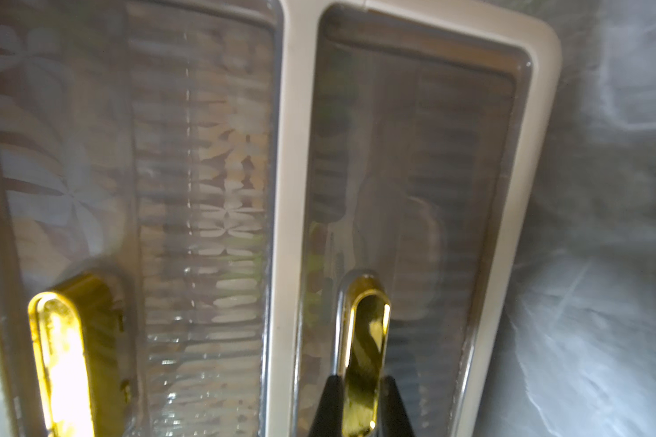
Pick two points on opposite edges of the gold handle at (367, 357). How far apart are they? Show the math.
Physical span ≈ 1.4 cm
Opposite edges: (339, 356), (384, 358)
Apparent span = √((384 - 339)² + (358 - 356)²) = 45 px
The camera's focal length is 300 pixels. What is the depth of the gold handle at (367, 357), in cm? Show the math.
Distance = focal length · physical span / apparent span = 300 · 1.4 / 45 = 9.3 cm
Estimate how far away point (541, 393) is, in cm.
12.2
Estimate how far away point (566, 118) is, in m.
0.12
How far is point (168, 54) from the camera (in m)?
0.07
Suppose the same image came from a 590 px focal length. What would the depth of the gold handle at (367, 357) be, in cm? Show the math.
Distance = focal length · physical span / apparent span = 590 · 1.4 / 45 = 18.4 cm
